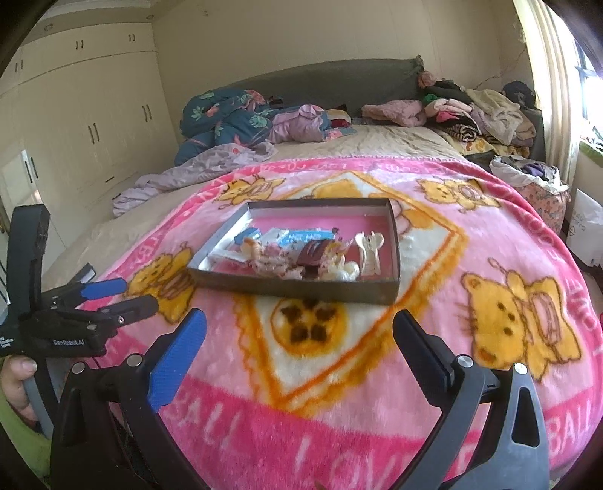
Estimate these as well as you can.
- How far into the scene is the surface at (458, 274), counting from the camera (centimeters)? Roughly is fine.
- ~27 centimeters
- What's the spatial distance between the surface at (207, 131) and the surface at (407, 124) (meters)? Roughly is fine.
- ~1.35 meters
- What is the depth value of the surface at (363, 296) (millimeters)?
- ~264 millimeters
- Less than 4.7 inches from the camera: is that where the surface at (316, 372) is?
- no
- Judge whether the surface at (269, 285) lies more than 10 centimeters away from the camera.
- yes
